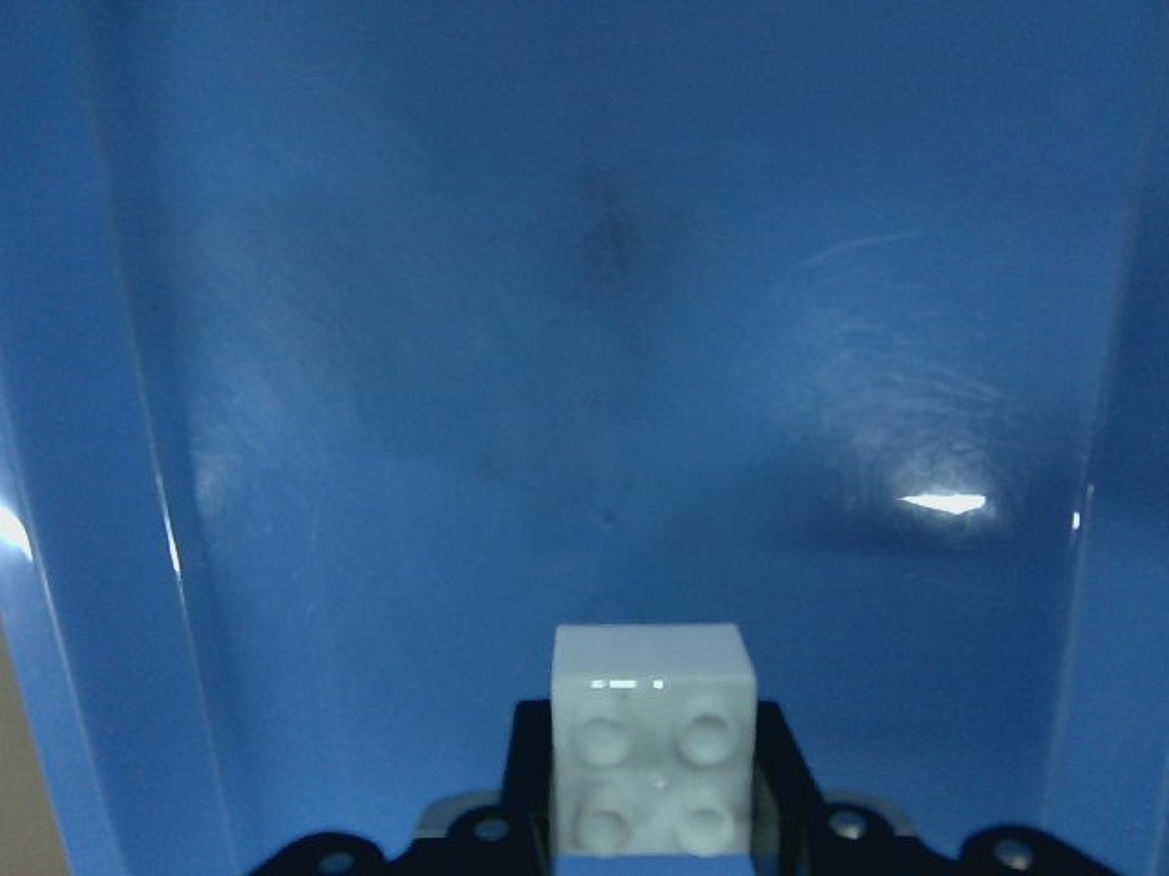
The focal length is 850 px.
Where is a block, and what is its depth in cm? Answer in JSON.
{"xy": [651, 701], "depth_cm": 13.7}
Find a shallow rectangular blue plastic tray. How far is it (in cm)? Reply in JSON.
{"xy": [441, 333], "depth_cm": 18.6}
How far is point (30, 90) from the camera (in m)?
0.169
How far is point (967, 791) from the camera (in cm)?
21.4
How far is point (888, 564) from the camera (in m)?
0.196
